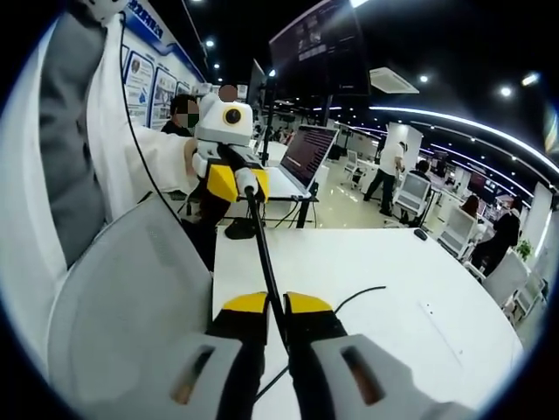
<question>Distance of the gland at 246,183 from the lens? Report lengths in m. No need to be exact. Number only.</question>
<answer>0.16</answer>
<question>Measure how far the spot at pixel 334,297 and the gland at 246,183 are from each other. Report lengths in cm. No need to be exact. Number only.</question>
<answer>39</answer>
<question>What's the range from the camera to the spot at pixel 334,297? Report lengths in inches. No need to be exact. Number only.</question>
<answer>16</answer>
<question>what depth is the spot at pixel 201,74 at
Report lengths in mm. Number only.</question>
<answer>3110</answer>
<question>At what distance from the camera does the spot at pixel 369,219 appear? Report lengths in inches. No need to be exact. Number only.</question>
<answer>113</answer>
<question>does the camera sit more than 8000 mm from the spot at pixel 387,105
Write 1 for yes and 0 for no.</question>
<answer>0</answer>
